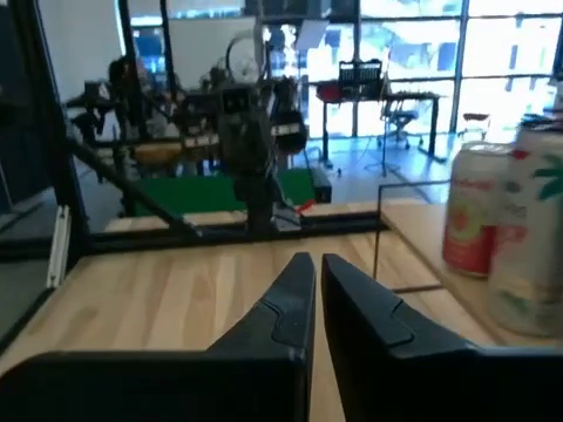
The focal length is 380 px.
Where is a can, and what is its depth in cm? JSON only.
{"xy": [480, 164], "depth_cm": 32.6}
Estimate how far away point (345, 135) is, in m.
4.738
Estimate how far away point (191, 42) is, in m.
2.888
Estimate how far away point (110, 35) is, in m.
3.325
